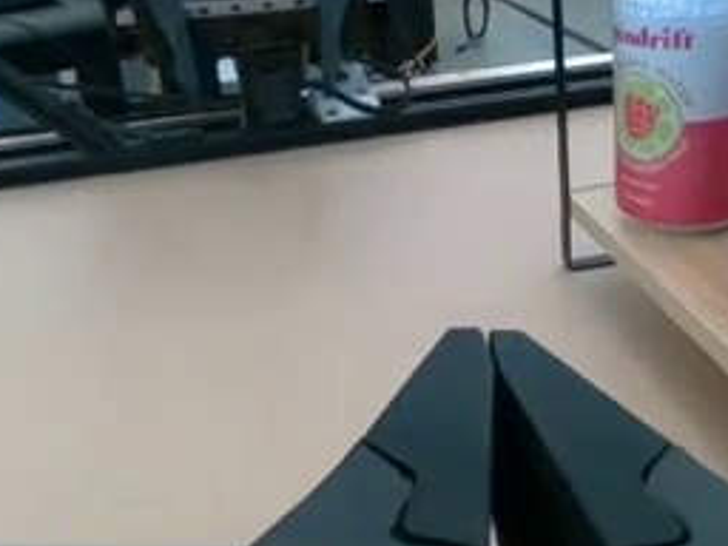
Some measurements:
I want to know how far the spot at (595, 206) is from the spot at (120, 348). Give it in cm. Close to 25 cm.
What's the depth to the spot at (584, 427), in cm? Roughly 8 cm.
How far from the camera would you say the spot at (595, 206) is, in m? That's 0.46 m.
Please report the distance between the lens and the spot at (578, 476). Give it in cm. The depth is 7 cm.
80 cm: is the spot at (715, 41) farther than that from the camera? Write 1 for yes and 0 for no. 0
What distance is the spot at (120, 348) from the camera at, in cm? I'd say 48 cm.
